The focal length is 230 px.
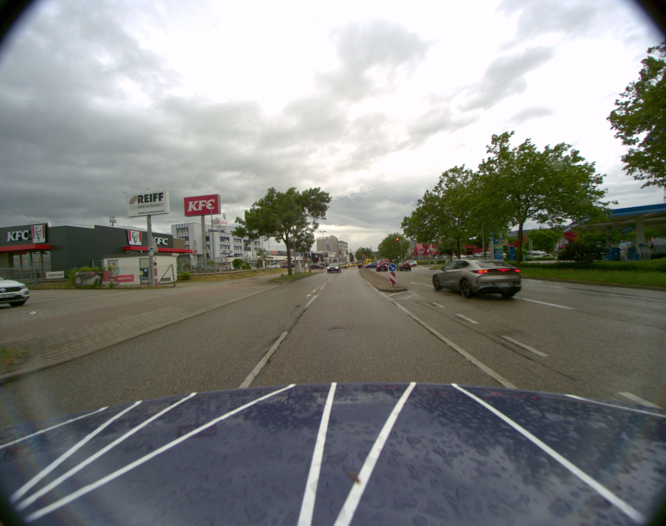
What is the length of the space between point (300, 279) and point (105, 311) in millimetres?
15897

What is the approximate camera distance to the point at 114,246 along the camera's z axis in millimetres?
27130

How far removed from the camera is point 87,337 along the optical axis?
17.8ft

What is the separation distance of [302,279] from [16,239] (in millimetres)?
29855

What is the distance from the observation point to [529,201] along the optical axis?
18840mm

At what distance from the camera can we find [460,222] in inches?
1267

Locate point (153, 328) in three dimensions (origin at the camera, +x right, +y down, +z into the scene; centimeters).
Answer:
(-489, 171, 632)

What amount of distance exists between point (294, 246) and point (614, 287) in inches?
1061

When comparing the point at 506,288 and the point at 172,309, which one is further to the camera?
the point at 172,309

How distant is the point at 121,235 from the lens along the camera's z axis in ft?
92.0

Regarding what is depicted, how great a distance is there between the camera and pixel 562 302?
28.6 feet

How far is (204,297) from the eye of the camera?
37.9 feet

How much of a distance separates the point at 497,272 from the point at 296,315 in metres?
6.95

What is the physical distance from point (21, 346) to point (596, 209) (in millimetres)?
28833

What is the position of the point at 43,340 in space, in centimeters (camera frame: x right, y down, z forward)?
(-648, 168, 520)

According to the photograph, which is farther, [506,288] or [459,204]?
[459,204]

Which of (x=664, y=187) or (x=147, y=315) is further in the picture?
(x=664, y=187)

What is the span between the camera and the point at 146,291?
14.0 meters

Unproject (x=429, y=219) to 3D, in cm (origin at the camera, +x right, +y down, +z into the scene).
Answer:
(1253, -610, 3086)

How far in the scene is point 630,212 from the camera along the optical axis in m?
21.3

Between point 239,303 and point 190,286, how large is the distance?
9853mm

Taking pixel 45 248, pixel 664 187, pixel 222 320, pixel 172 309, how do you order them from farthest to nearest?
1. pixel 45 248
2. pixel 664 187
3. pixel 172 309
4. pixel 222 320

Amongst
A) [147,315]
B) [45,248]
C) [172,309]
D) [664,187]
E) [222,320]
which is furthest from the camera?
[45,248]
